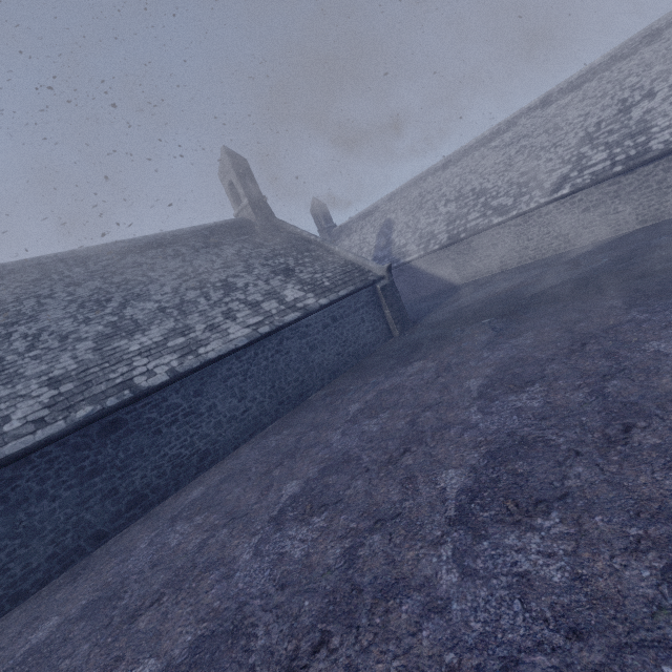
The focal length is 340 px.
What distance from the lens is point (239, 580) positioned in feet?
16.3

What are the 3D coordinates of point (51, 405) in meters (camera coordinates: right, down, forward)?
(-6.97, 1.71, 8.24)

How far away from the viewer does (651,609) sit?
2.69 m

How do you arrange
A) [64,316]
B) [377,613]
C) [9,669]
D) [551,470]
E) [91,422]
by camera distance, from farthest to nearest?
[64,316]
[91,422]
[9,669]
[551,470]
[377,613]

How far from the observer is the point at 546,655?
2.69 meters

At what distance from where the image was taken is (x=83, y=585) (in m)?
6.67

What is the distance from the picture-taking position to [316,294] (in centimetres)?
1405

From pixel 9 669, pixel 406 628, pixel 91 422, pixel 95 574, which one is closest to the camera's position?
pixel 406 628

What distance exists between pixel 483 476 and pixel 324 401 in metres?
6.85

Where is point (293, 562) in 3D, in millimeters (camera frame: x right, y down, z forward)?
(-613, 3262, 4844)

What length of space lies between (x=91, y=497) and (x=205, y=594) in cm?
497

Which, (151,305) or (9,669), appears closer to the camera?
(9,669)

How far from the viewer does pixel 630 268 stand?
11.0 m

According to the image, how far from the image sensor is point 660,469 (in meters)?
3.80

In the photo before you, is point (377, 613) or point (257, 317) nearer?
point (377, 613)

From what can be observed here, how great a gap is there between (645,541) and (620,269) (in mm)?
11366

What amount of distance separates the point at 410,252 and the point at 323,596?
23.9 metres

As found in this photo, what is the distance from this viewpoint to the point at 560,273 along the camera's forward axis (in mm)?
14266

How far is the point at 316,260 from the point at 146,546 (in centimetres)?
1275

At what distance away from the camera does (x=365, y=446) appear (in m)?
7.16

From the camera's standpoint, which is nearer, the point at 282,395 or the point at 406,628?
the point at 406,628

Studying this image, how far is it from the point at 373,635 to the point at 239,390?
27.3 feet

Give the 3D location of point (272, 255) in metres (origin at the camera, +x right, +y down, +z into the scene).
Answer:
(-3.06, -3.87, 16.17)
